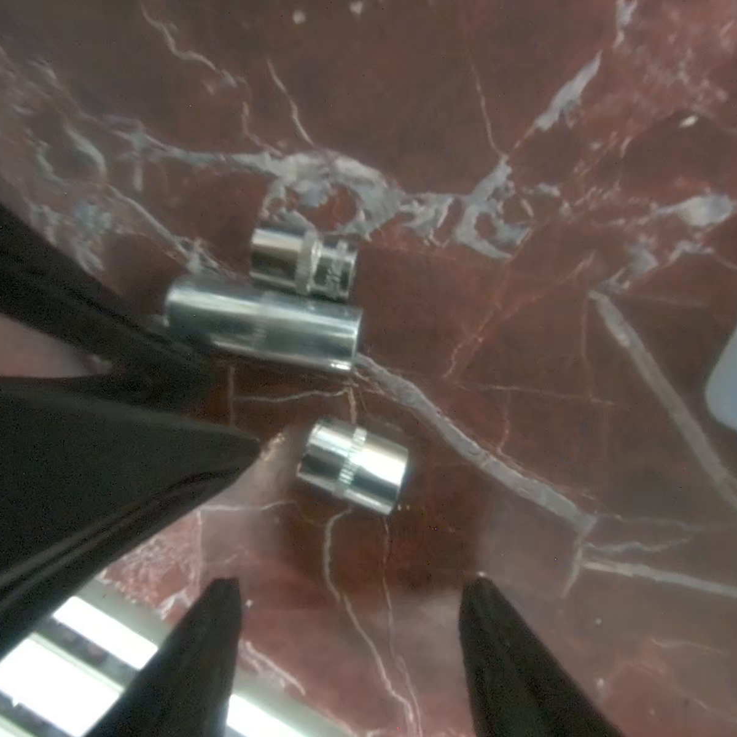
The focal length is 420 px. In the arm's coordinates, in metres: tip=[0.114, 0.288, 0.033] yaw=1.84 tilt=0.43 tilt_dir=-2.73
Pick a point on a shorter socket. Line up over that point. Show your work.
Shorter socket: at (355, 464)
Where the gripper would land: (354, 545)
Error right in the image ≈ 0.001 m
Error up in the image ≈ 0.027 m
Image right, in the arm's axes = (cos(yaw), sin(yaw)) = (cos(1.84), sin(1.84)) = (-0.266, 0.964)
Image up, in the arm's axes = (-sin(yaw), cos(yaw)) = (-0.964, -0.266)
Move = error right · image right + error up · image up = 0.001 · (-0.266, 0.964) + 0.027 · (-0.964, -0.266) = (-0.026, -0.006) m
Target = tip + move = (0.114, 0.288) + (-0.026, -0.006) = (0.088, 0.282) m
Distance to move = √((-0.026)² + (-0.006)²) = 0.027 m
Lined up before the move (within 0.02 m)? 0.027 ≥ 0.02, so no
